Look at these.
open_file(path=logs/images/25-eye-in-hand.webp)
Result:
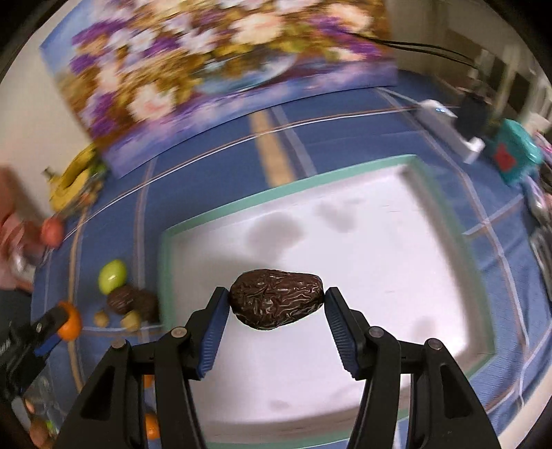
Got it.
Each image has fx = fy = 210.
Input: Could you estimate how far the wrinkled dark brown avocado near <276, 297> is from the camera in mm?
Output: 107 mm
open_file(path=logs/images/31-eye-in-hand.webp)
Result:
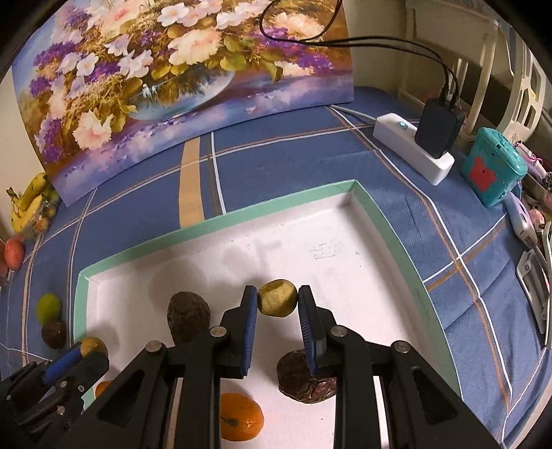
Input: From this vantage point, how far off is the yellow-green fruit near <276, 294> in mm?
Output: 121 mm
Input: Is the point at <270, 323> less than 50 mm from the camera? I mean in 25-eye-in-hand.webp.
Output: No
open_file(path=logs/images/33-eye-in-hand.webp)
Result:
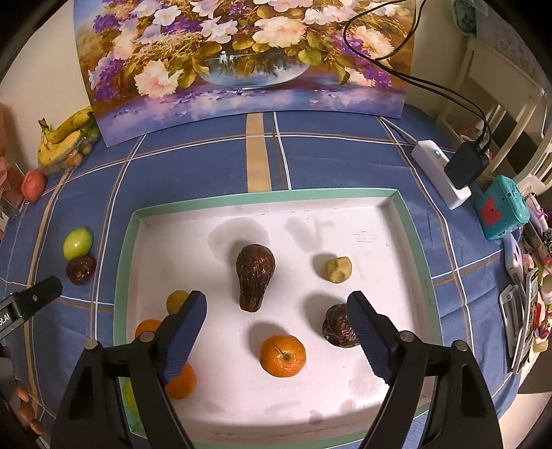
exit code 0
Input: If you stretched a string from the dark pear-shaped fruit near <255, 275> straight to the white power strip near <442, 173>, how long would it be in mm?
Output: 295 mm
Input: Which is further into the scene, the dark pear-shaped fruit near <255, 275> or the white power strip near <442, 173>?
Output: The white power strip
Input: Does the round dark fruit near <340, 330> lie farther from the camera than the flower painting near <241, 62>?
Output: No
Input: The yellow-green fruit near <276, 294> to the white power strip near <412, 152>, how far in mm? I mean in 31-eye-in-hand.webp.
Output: 231 mm
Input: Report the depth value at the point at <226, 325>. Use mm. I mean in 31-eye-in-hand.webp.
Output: 84 mm
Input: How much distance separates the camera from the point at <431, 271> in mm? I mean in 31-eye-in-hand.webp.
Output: 147 mm
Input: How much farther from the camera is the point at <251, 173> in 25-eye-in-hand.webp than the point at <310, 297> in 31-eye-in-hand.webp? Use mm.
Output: 138 mm
